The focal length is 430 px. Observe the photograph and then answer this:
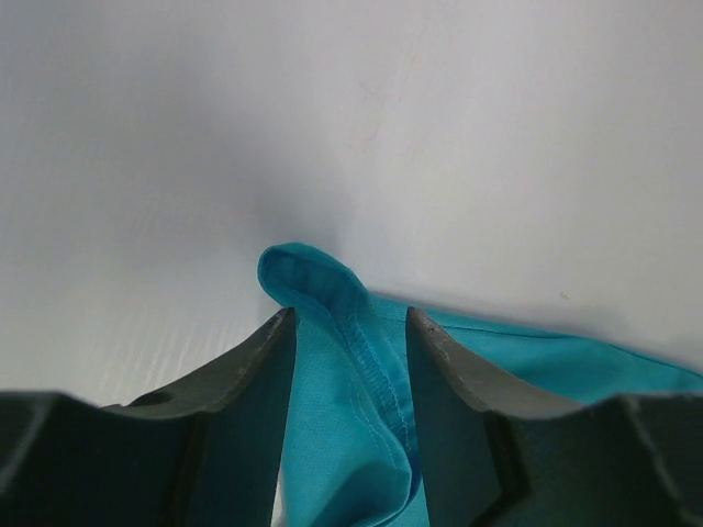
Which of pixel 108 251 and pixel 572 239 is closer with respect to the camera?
pixel 108 251

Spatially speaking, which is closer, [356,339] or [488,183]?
[356,339]

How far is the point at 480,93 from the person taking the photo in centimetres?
19.6

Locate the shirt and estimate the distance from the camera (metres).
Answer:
(363, 373), 0.178 metres

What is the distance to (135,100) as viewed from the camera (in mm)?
157

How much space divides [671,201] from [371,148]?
179mm

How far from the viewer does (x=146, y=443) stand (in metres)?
0.05

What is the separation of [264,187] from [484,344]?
0.13 metres

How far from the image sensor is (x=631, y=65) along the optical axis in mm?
217

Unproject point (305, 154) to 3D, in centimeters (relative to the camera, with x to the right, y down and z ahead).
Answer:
(-2.0, -4.7, 17.8)

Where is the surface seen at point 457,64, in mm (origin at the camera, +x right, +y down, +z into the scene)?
(46, -91, 191)

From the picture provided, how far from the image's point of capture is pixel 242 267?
17.7 cm

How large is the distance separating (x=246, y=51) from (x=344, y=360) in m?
0.13

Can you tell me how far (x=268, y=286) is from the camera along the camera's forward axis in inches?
6.68

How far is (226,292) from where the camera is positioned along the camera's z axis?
177 mm

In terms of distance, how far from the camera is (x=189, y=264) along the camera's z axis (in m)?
0.17

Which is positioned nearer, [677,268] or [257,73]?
[257,73]

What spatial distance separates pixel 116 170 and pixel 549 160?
19.3 cm
